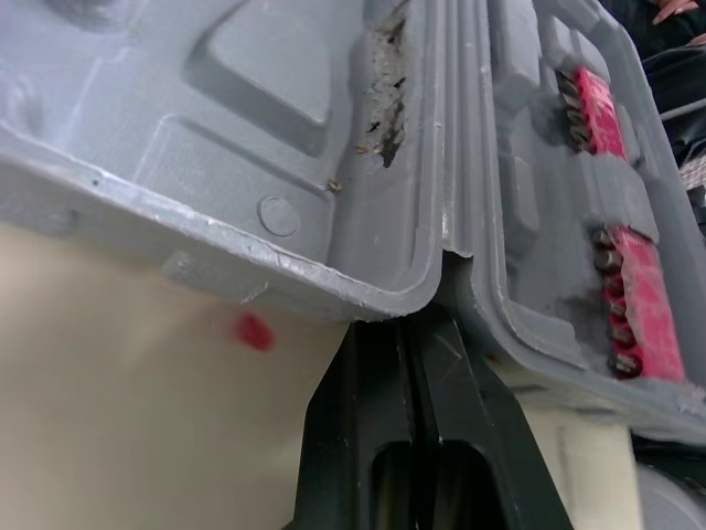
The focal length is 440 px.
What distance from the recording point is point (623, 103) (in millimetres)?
184

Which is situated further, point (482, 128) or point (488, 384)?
point (482, 128)

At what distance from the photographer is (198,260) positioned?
0.06 meters

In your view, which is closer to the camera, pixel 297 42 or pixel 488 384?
pixel 488 384

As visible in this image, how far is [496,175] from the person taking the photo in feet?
0.31

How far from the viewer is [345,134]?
10.7 cm

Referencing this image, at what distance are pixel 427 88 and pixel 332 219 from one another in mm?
36

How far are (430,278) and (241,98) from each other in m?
0.05

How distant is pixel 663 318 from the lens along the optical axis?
119mm

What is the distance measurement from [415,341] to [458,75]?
0.223ft

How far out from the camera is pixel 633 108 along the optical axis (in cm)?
18.2

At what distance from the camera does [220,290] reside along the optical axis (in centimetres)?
7.4

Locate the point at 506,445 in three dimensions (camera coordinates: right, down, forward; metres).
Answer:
(0.020, 0.024, 0.058)

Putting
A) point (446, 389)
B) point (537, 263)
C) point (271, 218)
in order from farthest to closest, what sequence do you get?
point (537, 263), point (271, 218), point (446, 389)

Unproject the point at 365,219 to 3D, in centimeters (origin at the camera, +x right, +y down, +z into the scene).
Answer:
(0.2, -1.0, 8.9)

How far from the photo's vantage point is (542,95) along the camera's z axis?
5.97 inches

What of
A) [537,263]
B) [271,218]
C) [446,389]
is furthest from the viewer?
[537,263]

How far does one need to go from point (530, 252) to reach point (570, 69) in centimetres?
8.9

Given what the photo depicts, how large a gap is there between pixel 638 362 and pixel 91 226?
12.2 cm

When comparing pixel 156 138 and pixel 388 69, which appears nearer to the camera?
pixel 156 138

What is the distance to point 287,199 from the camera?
0.09m

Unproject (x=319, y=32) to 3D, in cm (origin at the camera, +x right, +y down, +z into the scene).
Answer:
(-1.0, -6.1, 11.1)

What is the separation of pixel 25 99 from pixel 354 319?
67 millimetres
